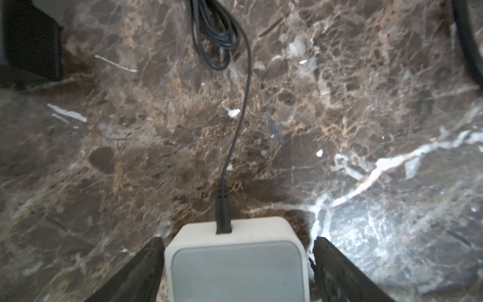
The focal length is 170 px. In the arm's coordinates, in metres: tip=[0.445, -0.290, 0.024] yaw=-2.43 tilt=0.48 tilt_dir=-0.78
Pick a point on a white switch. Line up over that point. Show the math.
White switch: at (238, 269)
Spot straight below the gripper: (237, 248)
Error right in the image ~ 0.001 m
Error up in the image ~ -0.002 m
Image right, in the arm's axes = (cos(yaw), sin(yaw)) = (cos(-2.43), sin(-2.43)) = (-0.757, -0.653)
Image up, in the arm's axes = (-sin(yaw), cos(yaw)) = (0.653, -0.757)
Move = error right * image right + error up * image up = 0.001 * (-0.757, -0.653) + (-0.002) * (0.653, -0.757) = (-0.002, 0.001) m
Target = tip + move = (0.445, -0.290) + (-0.002, 0.001) = (0.443, -0.289) m
Distance to move = sqrt((-0.002)**2 + 0.001**2) = 0.002 m
Lined up before moving (within 0.02 m)? 0.002 < 0.02, so yes
